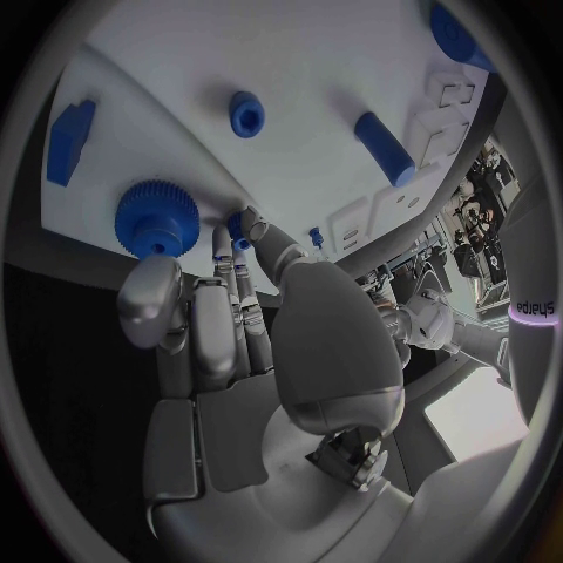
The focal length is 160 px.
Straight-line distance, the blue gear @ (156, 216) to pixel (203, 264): 3.5 inches.
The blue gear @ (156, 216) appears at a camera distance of 2.9 inches.
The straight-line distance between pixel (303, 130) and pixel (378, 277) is 66.3 inches.
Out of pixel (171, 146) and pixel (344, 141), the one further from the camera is pixel (344, 141).
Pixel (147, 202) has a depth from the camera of 2.6 inches.
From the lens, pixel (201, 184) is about 3.5 inches away.
